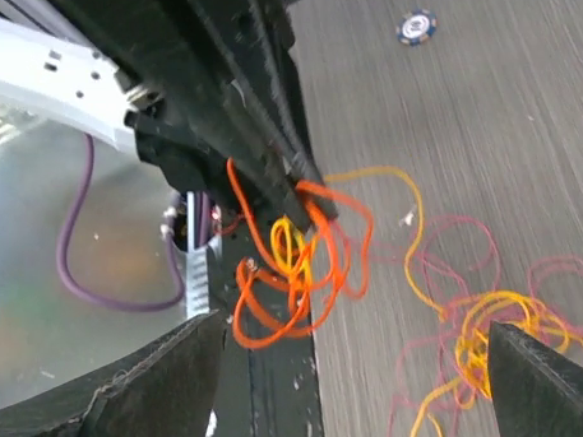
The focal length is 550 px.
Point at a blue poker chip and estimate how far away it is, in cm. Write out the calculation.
Position in the image: (419, 21)
Endpoints: (398, 37), (435, 18)
Size in the image = sqrt((435 - 398)^2 + (37 - 18)^2) = 42 px
True size: about 3.9 cm
Depth = focal length * true size / size in the image = 550 * 3.9 / 42 = 51.1 cm
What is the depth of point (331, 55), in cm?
56.8
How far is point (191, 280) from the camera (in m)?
0.532
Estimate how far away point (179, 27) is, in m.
0.175
